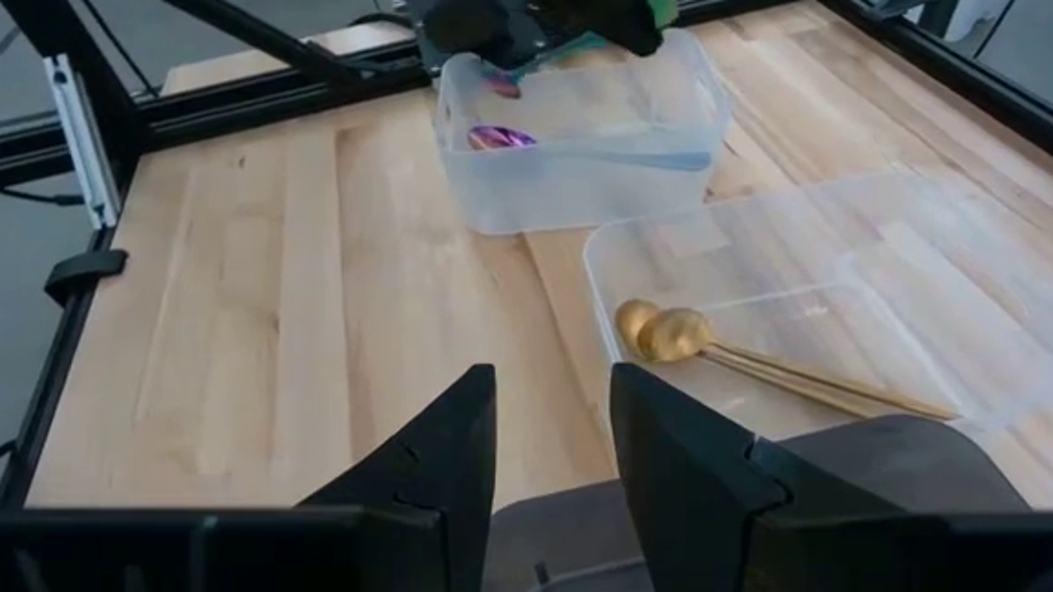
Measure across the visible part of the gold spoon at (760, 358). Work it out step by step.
Physical span ≈ 17.3 cm
Edge pixels: (616, 321), (921, 400)
Span in pixels = √((921 - 616)² + (400 - 321)²) = 315 px
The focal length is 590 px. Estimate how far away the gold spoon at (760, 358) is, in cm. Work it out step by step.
Distance = focal length × physical span / span in pixels = 590 × 17.3 / 315 = 32.4 cm
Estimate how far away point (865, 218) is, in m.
0.42
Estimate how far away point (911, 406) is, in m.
0.32
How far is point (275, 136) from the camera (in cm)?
58.8
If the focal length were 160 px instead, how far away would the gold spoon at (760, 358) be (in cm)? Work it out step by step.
Distance = focal length × physical span / span in pixels = 160 × 17.3 / 315 = 8.8 cm
